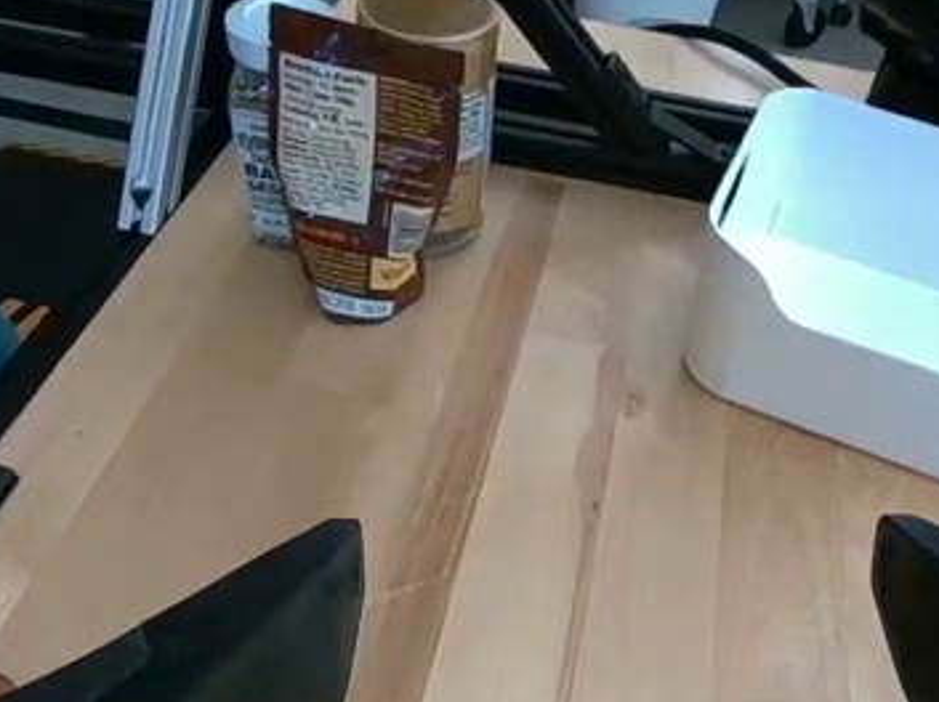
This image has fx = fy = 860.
Input: From the camera's view, which side of the tan-lidded jar at (x=432, y=11) should you push, left or right, to slide it away from the white-lidded jar at (x=248, y=14)?
Output: Left.
Input: Would moving the white-lidded jar at (x=248, y=14) a bit to the right, as the camera sees it, bring it sideways closer to the tan-lidded jar at (x=432, y=11)?
Output: Yes.
